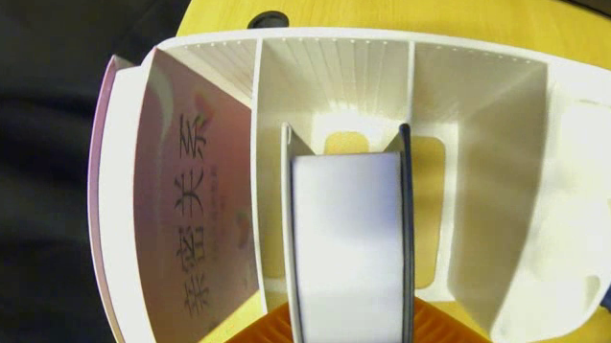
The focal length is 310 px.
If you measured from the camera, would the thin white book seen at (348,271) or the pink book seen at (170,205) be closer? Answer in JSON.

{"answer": "thin white book"}

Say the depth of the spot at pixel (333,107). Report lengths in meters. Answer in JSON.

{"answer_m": 0.294}

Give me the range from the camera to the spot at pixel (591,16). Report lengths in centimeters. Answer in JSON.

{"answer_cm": 26.1}

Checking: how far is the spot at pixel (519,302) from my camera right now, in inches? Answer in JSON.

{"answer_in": 6.5}

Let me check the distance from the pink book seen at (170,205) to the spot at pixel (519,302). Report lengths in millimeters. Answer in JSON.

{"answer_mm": 235}

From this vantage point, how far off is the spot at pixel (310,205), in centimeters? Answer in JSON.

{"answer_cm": 9.6}

